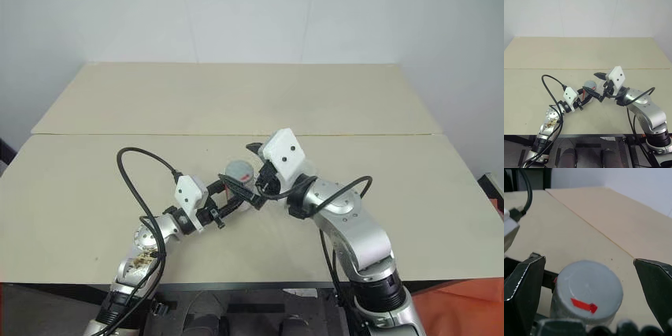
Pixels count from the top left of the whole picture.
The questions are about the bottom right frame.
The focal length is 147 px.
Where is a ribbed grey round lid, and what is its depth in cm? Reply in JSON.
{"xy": [588, 291], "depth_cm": 9.2}
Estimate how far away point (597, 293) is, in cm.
9.2
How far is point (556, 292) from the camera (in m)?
0.091
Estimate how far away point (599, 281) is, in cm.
10.0
